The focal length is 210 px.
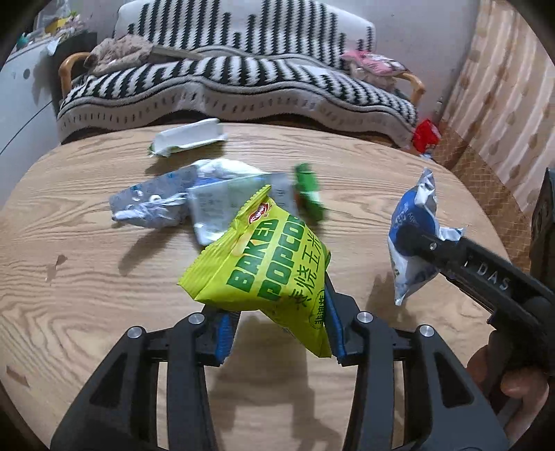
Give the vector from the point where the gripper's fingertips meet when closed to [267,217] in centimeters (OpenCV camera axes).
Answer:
(-0.5, -3.8, -3.0)

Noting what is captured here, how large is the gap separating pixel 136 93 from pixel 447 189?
962 mm

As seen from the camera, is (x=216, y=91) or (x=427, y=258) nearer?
(x=427, y=258)

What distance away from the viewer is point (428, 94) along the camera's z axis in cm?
137.2

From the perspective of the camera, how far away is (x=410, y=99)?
0.816 meters

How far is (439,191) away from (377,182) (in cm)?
20.0

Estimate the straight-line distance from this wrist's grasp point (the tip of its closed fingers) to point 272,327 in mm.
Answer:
59

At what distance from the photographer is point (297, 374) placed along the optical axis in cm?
14.0

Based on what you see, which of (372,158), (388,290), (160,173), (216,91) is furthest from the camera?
(216,91)

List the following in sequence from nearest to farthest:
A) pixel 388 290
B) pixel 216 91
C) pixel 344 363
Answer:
pixel 344 363, pixel 388 290, pixel 216 91

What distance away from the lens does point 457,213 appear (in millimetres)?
342

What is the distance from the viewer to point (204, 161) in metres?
0.234

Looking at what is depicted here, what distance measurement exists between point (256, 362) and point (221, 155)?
264 mm

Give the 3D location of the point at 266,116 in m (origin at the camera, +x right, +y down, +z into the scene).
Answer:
(-0.043, -0.386, 0.692)

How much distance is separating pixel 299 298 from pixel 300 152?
0.293m

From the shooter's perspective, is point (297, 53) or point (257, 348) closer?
point (257, 348)

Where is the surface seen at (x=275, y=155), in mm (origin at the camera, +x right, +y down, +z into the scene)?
(-4, -105, 313)

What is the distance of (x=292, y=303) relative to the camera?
84 mm

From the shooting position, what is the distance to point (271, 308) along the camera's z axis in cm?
8.3

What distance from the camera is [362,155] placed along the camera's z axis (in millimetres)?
374

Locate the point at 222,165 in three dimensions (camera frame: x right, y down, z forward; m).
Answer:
(-0.063, -0.068, 0.229)

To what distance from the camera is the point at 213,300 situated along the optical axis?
0.247 ft

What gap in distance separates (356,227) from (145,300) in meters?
0.242

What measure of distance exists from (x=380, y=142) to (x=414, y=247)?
91.6 cm

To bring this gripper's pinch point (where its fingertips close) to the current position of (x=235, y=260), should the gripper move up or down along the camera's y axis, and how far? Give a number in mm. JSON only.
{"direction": "up", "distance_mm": 21}

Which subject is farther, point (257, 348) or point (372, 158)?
point (372, 158)

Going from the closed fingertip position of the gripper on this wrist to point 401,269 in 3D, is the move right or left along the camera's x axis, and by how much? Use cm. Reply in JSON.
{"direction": "right", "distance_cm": 9.7}
